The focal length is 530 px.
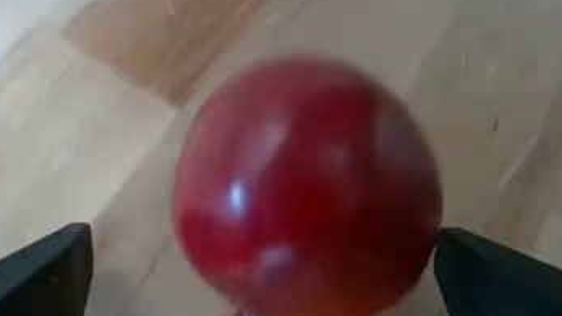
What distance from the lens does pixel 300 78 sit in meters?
0.09

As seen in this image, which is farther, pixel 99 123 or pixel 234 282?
pixel 99 123

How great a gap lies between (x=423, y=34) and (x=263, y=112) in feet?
0.26

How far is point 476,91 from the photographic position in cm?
14.5

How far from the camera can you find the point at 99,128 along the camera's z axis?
11.9 centimetres

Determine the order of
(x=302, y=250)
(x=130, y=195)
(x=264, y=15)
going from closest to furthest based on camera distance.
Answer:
(x=302, y=250)
(x=130, y=195)
(x=264, y=15)

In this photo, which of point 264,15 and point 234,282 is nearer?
point 234,282

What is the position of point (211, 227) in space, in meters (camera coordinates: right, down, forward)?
(-0.012, 0.012, 0.088)

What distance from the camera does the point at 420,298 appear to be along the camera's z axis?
120 mm

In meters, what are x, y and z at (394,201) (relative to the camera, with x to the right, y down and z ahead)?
(0.018, 0.007, 0.088)

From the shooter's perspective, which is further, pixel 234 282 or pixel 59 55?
pixel 59 55

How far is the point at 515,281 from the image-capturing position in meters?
0.09

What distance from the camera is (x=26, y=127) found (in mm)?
116

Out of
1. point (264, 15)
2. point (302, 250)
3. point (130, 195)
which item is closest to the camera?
point (302, 250)

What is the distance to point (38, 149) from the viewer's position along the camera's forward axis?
11.4 centimetres

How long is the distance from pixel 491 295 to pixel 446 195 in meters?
0.04

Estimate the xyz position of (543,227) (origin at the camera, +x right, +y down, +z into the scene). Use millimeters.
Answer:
(62, 17, 133)

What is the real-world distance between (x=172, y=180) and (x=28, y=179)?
3.2 centimetres

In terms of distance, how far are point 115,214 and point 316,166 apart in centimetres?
5.2

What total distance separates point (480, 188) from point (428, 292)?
0.099ft

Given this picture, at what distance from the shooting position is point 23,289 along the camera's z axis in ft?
0.24

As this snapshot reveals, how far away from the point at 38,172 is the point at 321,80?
0.07 meters

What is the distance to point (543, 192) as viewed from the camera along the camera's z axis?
13.7 cm
